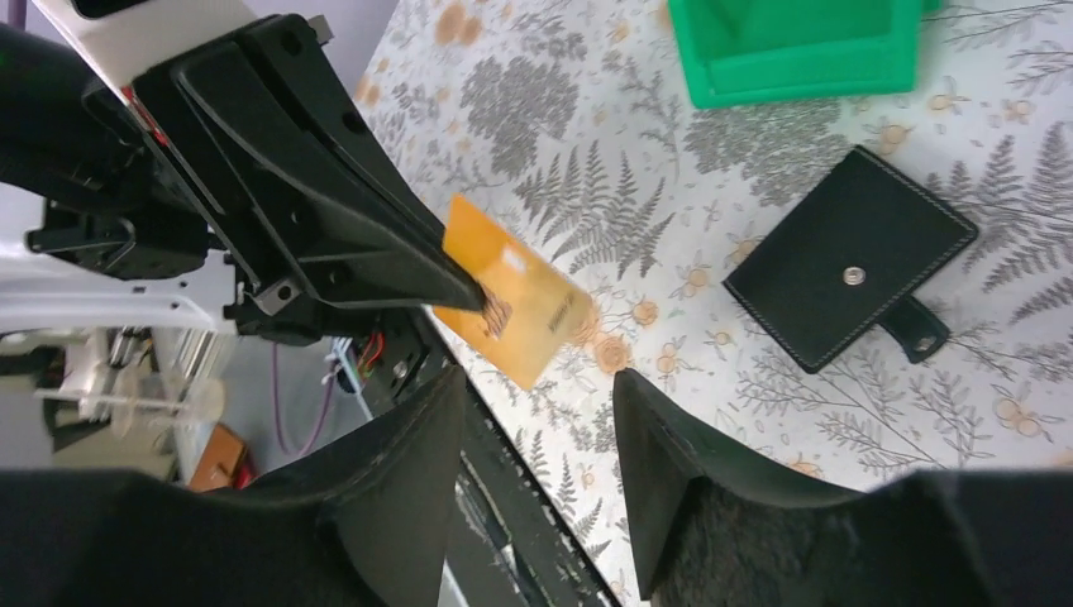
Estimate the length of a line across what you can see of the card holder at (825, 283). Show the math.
Real size: about 10.2 cm
Opposite edges: (796, 208), (941, 347)
Size in the image = sqrt((941 - 796)^2 + (347 - 208)^2) = 201 px
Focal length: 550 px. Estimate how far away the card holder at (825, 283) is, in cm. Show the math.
Depth = focal length * real size / size in the image = 550 * 10.2 / 201 = 27.9 cm
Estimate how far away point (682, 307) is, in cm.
36.3
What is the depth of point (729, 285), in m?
0.33
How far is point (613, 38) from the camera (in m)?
0.43
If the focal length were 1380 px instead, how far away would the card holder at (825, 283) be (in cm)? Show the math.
Depth = focal length * real size / size in the image = 1380 * 10.2 / 201 = 70.0 cm
